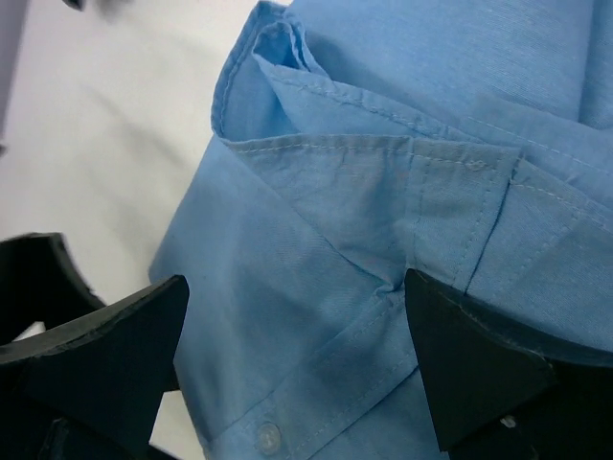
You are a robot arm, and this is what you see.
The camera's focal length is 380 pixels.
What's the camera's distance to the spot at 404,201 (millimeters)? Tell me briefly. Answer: The camera is separated from the spot at 404,201 by 136 millimeters.
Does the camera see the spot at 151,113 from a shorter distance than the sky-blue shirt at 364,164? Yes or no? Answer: No.
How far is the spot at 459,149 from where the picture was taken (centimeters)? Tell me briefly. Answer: Seen from the camera, the spot at 459,149 lies at a depth of 12.2 centimeters.
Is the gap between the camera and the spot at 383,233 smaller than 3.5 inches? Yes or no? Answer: No.
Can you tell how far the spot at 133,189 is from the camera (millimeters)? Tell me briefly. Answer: The camera is separated from the spot at 133,189 by 282 millimeters.
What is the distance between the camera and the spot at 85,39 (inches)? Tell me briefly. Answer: The spot at 85,39 sits 13.4 inches from the camera.
